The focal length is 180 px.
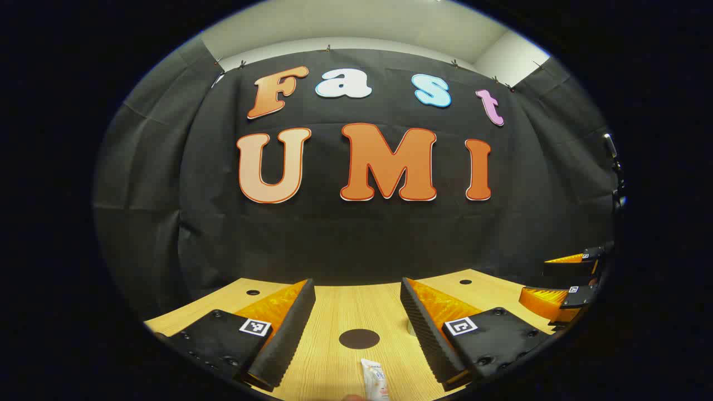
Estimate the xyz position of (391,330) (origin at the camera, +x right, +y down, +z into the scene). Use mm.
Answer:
(85, 341, 324)

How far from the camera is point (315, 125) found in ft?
1.923

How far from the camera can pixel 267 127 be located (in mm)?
577

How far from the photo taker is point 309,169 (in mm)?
594

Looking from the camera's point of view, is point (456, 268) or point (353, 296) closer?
point (353, 296)

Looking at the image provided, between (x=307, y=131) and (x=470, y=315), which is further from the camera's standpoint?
(x=307, y=131)

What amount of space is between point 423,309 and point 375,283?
58.3 centimetres

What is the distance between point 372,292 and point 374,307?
3.86 inches

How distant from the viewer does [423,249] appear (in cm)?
61.5

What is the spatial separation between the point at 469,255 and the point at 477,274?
0.342 ft

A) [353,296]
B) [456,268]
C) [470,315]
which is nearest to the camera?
[470,315]

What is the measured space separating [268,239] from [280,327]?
0.606 m

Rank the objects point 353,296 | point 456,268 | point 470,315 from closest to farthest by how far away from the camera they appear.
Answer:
point 470,315 < point 353,296 < point 456,268

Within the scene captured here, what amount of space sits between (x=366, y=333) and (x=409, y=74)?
110.2cm

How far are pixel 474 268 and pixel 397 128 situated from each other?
0.753 meters

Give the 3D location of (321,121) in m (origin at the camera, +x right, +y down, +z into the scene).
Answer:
(-0.133, -0.358, 0.587)

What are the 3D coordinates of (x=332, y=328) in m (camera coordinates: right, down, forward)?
(-0.060, 0.343, 0.339)

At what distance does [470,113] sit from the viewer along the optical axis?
601 mm

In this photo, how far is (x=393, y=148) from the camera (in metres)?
0.597

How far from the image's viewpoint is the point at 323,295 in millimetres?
529

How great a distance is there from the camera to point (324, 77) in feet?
1.878

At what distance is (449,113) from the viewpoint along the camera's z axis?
0.604 metres
